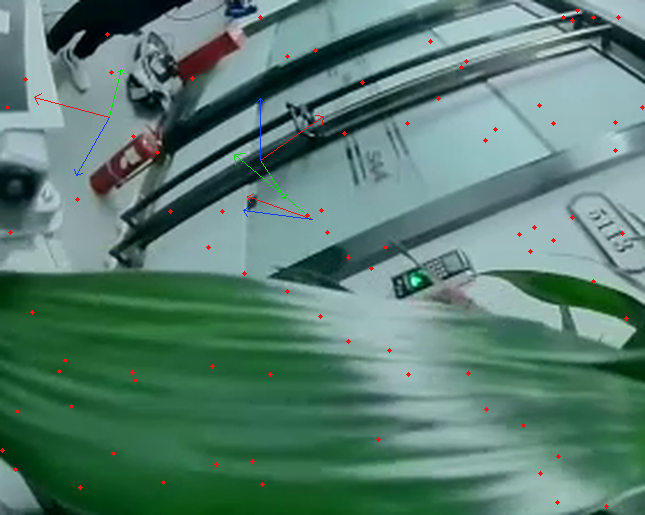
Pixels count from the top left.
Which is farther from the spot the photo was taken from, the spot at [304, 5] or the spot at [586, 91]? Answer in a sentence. Measured from the camera, the farther of the spot at [304, 5] and the spot at [586, 91] is the spot at [304, 5].
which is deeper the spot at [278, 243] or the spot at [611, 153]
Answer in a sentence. Out of the spot at [278, 243] and the spot at [611, 153], the one further from the camera is the spot at [278, 243].
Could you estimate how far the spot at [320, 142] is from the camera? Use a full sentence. The distance from the camera to the spot at [320, 142] comes out to 1.5 m.
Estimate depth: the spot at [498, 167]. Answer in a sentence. The range from the camera to the spot at [498, 167] is 0.9 m.
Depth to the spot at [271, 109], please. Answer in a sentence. Measured from the camera, the spot at [271, 109] is 1.9 m away.
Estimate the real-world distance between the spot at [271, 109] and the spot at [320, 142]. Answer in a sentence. The spot at [271, 109] and the spot at [320, 142] are 0.6 m apart.
